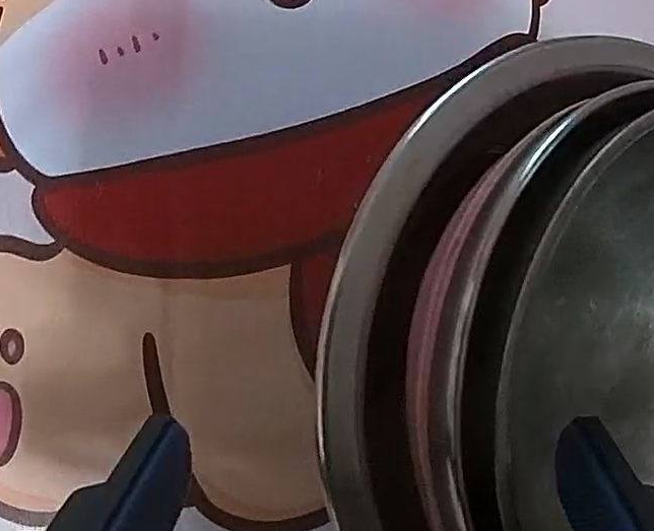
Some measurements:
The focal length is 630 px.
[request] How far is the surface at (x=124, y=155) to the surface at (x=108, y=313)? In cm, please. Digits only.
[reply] 3.8
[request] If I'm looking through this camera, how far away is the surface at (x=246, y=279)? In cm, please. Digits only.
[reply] 15.0
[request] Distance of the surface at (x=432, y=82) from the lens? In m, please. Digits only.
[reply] 0.166
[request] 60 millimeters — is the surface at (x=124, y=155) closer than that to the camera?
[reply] Nope.
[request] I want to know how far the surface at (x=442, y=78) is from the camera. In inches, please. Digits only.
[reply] 6.6
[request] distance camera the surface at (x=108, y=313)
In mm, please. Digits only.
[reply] 141
